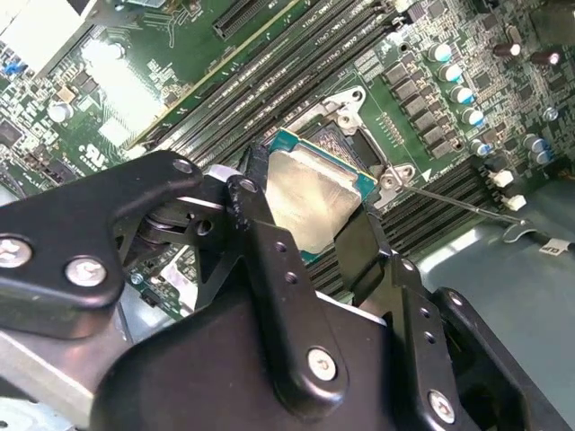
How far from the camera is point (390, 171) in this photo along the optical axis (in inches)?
8.12

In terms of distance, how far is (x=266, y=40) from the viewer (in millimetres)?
164

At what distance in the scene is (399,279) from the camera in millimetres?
109

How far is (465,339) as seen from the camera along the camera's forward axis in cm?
10.1

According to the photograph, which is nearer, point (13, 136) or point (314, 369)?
point (314, 369)

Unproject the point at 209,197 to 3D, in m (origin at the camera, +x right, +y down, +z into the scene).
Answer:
(-0.022, -0.005, 0.106)

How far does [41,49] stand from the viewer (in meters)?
0.167

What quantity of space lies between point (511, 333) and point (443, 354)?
122 mm

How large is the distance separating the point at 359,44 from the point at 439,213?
11.4 centimetres

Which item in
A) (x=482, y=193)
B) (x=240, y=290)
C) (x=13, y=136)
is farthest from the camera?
(x=482, y=193)

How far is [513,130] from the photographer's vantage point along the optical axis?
20.4 centimetres

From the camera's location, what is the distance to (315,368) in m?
0.060

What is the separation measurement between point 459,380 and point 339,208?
0.074 m

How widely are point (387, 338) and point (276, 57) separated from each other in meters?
0.144

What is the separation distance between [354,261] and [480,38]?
13.8cm

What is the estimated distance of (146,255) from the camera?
0.317ft

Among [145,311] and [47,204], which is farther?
[145,311]

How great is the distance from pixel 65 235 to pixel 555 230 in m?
0.232

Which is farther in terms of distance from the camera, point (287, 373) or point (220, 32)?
point (220, 32)

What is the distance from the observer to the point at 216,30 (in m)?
0.165

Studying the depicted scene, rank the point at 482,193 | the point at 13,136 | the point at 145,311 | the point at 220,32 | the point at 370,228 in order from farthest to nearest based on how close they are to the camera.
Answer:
the point at 145,311
the point at 482,193
the point at 13,136
the point at 220,32
the point at 370,228

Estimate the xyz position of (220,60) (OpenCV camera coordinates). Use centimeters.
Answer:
(-3.3, -7.8, 18.0)

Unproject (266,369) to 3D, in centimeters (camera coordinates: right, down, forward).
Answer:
(-0.3, 2.8, 6.4)
